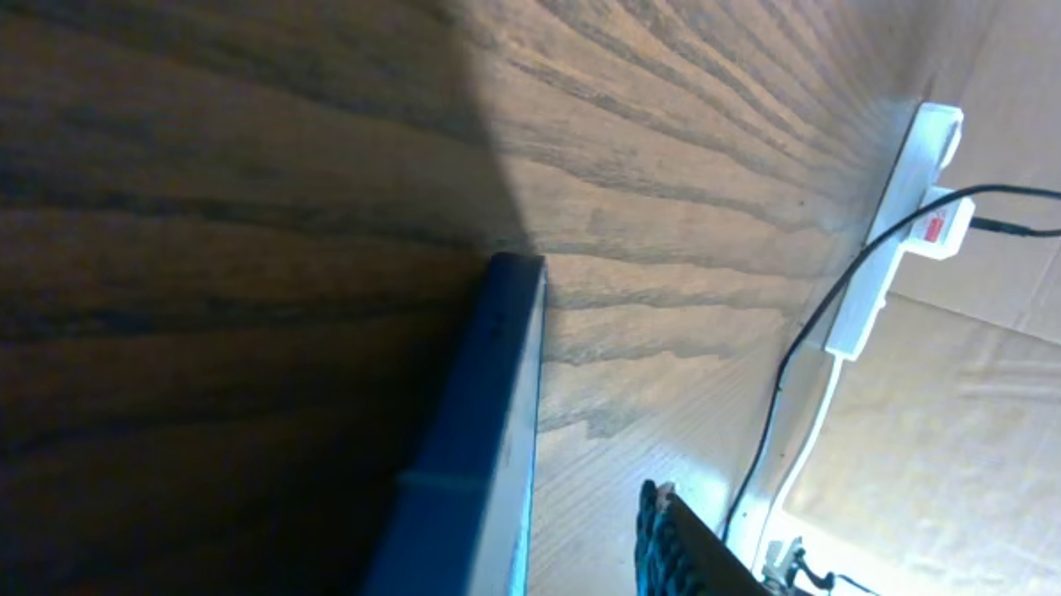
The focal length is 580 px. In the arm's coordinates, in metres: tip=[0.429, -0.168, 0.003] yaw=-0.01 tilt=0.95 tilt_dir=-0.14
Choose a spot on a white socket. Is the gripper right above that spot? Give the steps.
White socket: pixel (905, 203)
Spot straight below the gripper: (481, 483)
Error right in the picture ≈ 0.437 m
Error up in the picture ≈ -0.073 m, after correcting for the viewing angle (in raw pixels, the point is above the landing spot)
Picture right, in the arm's axes = (cos(yaw), sin(yaw)) = (cos(-0.01), sin(-0.01)) = (1.000, -0.010)
Picture up, in the arm's axes = (-sin(yaw), cos(yaw)) = (0.010, 1.000)
Move = error right × picture right + error up × picture up = 0.437 × (1.000, -0.010) + (-0.073) × (0.010, 1.000) = (0.436, -0.077) m
New position = tip + move = (0.429, -0.168) + (0.436, -0.077) = (0.865, -0.245) m
Length of the move = √(0.436² + (-0.077)²) = 0.443 m
Lined up (within 0.02 m)? 0.443 ≥ 0.02, so no
